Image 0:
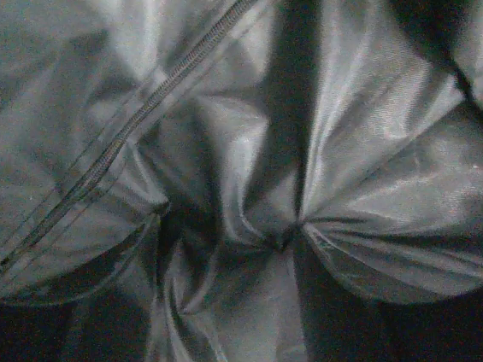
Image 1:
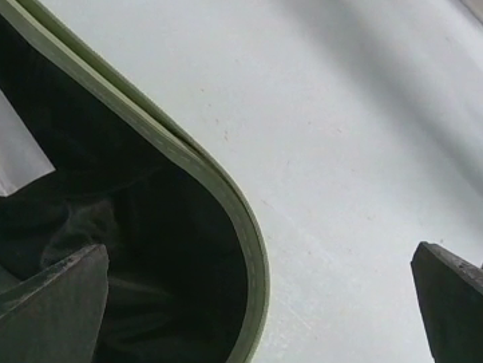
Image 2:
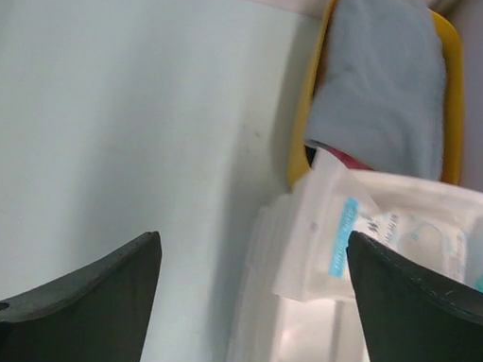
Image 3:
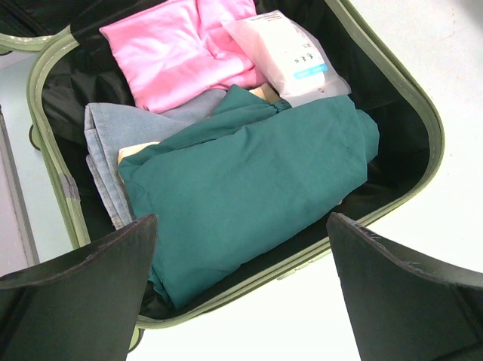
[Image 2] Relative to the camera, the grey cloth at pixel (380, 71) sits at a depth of 460 mm.
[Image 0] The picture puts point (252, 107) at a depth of 119 mm.
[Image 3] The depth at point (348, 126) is 331 mm.
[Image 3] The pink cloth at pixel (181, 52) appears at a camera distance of 438 mm.
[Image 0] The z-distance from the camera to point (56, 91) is 118 mm.
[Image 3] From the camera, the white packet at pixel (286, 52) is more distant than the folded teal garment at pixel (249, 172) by 51 mm.
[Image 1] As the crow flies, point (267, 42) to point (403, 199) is 203 mm.
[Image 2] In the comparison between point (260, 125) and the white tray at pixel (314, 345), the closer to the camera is the white tray at pixel (314, 345).
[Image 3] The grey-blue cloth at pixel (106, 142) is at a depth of 349 mm.
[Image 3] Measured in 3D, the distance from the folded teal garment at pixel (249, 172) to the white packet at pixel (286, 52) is 173 mm.
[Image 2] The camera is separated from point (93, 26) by 567 mm.
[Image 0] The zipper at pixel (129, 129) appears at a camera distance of 119 mm.
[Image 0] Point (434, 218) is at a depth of 128 mm.
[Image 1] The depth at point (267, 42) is 494 mm.
